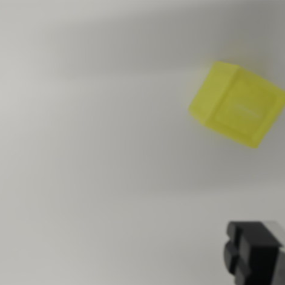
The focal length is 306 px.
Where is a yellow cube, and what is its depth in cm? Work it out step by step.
Pixel: (239, 104)
Edge pixels: (202, 84), (272, 124)
Size in the image = √((272 − 202)² + (124 − 84)²) = 81 px
True size ≈ 7.1 cm
Depth = focal length × true size ÷ size in the image = 306 × 7.1 ÷ 81 = 26.8 cm
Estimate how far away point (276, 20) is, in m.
0.28
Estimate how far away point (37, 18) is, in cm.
28.2
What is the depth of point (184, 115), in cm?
31.0
